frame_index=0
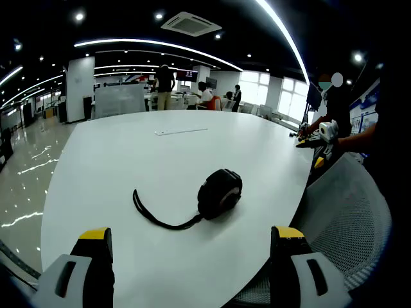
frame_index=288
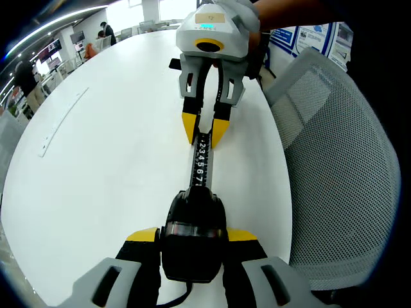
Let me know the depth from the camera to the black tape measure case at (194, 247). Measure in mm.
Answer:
It's 73 mm away.
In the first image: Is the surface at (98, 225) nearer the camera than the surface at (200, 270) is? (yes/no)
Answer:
No
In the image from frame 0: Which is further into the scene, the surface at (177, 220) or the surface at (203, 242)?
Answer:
The surface at (177, 220) is deeper.
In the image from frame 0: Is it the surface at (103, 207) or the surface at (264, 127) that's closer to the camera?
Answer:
The surface at (103, 207) is closer.
